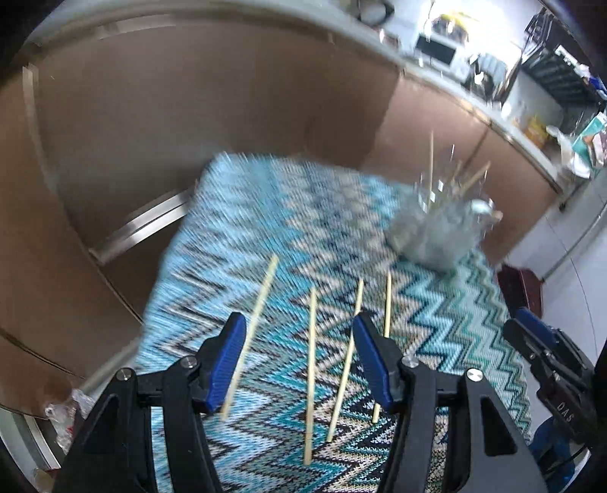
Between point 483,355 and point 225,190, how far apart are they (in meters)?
0.481

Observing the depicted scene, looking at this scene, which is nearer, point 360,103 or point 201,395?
point 201,395

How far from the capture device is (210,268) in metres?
0.253

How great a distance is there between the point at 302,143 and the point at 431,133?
2.098 ft

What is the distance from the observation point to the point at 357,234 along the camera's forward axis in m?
0.341

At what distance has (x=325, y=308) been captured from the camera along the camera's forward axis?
0.832ft

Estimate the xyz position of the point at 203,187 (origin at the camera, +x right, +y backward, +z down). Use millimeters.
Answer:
(-154, -338, -109)

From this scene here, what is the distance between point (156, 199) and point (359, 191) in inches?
14.14

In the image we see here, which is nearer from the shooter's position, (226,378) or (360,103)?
(226,378)

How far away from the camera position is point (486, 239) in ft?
2.865

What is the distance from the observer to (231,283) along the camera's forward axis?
0.247 m

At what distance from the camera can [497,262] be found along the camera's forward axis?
88.0cm

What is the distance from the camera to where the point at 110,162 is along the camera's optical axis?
0.213 meters

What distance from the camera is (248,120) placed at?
0.376 metres

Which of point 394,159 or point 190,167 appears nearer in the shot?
point 190,167

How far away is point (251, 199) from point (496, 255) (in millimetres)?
1190

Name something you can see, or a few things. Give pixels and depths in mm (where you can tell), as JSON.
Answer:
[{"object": "blue zigzag cloth", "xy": [436, 322], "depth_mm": 272}, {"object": "clear wire utensil holder", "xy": [436, 231]}]

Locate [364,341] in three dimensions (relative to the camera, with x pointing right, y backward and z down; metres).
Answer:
(0.030, -0.099, 0.040)
